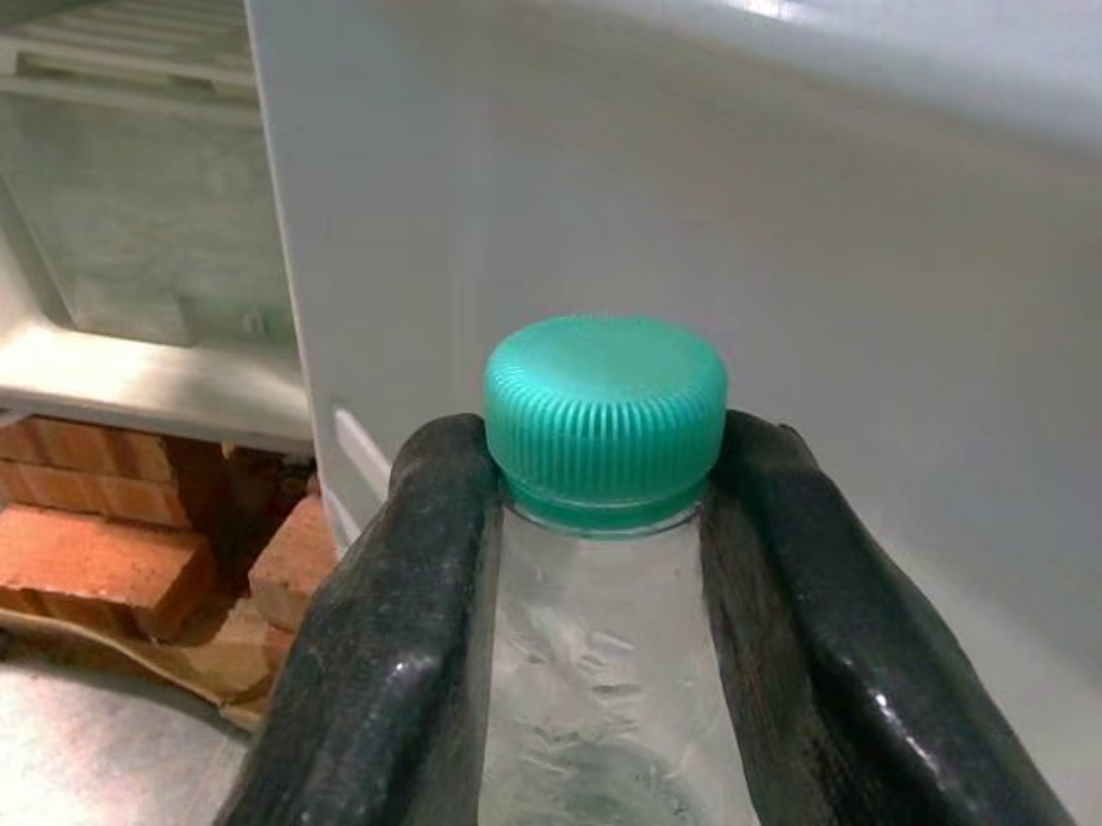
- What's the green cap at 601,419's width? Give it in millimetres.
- Around 28 millimetres across.
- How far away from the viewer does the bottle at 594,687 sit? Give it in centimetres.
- That's 10.5 centimetres.
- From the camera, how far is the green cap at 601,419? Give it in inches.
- Somewhere near 2.9 inches.
